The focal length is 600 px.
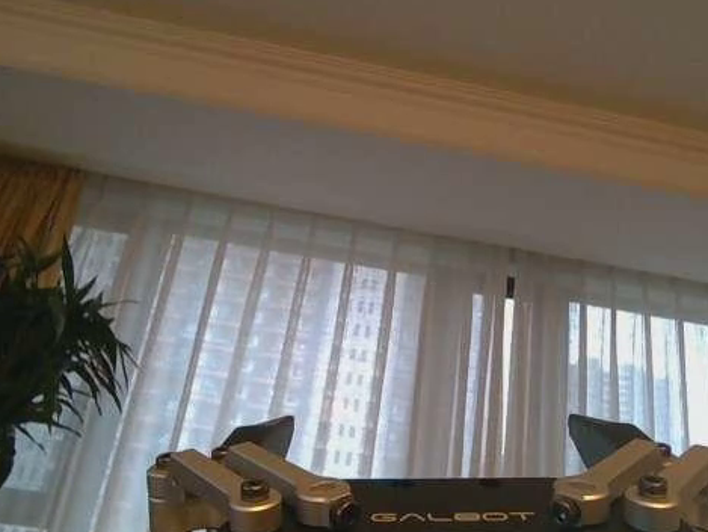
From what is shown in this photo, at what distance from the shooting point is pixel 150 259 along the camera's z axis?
8.474 ft

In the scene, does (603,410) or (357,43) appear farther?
(603,410)

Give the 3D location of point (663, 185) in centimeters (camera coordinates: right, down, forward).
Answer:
(100.7, -26.5, 187.0)

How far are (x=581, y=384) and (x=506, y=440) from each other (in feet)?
1.438

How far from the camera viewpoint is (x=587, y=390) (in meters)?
2.526

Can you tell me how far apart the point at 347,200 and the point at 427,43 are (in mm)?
719

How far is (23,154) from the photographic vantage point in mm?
2430

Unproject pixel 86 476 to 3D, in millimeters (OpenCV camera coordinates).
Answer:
(-994, 787, 2257)

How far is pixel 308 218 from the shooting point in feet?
8.844

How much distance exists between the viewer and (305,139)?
197.1cm

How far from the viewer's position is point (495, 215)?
2.238 m

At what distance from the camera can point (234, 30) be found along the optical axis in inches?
74.08

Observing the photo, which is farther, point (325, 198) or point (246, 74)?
point (325, 198)

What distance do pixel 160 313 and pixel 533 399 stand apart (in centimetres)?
161.1

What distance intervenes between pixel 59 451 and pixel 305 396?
932mm

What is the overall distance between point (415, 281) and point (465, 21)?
1.218 metres

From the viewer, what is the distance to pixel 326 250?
8.689 feet

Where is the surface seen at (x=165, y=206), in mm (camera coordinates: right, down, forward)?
(-819, -258, 2669)

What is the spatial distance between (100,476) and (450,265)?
64.87 inches

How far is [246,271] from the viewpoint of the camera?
2585 mm

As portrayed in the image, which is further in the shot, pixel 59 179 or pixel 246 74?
pixel 59 179
